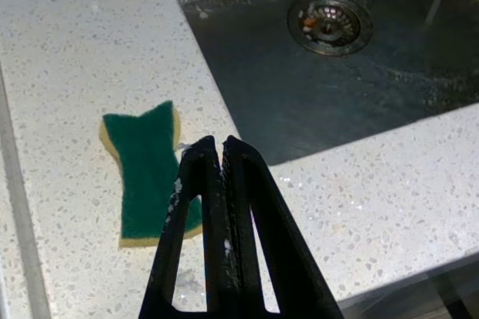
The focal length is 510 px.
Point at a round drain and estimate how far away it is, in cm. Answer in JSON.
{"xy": [328, 18], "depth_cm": 71.3}
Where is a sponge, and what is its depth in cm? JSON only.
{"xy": [140, 138], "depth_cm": 35.0}
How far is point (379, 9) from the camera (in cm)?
71.8
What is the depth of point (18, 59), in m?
0.388
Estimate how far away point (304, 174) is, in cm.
33.7
